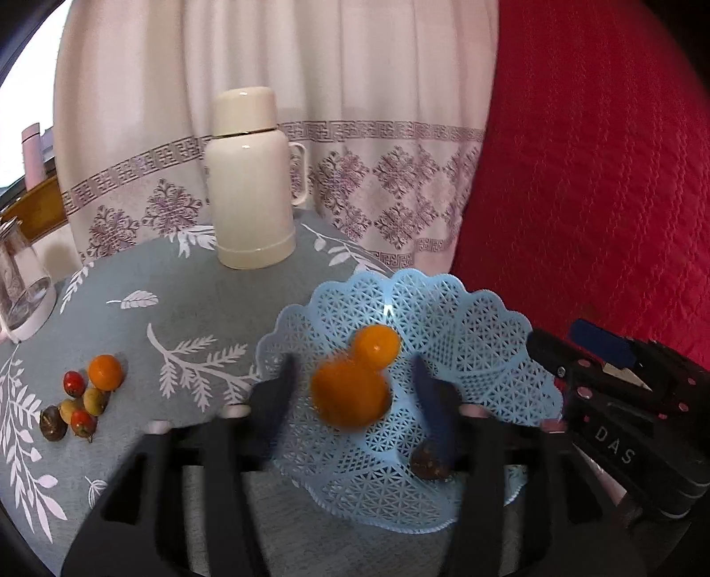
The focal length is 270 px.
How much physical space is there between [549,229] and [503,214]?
0.192 m

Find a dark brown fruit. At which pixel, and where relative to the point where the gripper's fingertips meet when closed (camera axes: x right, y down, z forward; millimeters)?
[428, 464], offset (47, 72, 8)

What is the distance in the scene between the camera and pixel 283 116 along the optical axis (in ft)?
1.664

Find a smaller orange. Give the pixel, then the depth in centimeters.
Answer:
[377,344], 21.5 centimeters

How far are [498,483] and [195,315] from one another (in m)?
0.314

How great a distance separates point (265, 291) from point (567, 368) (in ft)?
0.998

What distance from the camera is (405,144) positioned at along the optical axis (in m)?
0.643

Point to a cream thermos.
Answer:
(250,182)

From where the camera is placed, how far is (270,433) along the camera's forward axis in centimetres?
7.1

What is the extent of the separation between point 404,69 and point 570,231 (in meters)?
0.686

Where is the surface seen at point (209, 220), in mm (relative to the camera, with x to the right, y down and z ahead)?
(-303, -149, 510)

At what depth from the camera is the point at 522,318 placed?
0.633ft

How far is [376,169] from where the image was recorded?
69.7 cm

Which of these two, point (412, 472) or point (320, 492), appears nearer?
point (320, 492)

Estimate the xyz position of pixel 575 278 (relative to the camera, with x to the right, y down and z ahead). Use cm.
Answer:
(70.9, -3.7, 65.4)

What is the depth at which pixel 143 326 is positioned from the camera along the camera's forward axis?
252 mm

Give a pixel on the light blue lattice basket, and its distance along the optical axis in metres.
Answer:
(470, 320), 0.233 metres

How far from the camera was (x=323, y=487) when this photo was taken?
11.7 centimetres

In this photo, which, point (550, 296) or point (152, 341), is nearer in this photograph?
point (152, 341)

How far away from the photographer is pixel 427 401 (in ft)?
0.279

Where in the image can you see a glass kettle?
(22, 284)

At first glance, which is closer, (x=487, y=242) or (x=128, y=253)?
(x=128, y=253)
